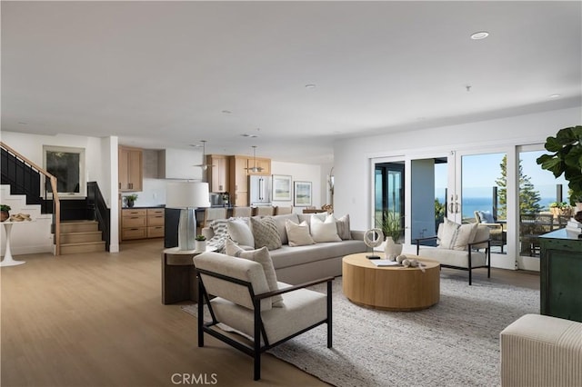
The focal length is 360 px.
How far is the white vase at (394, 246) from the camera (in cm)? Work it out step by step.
Endpoints: (389, 236), (389, 259)
Real size: about 26.5 cm
Size in pixels = 259 - 236 = 23 px
Depth = focal length * real size / size in pixels = 360 * 26.5 / 23 = 414.8 cm
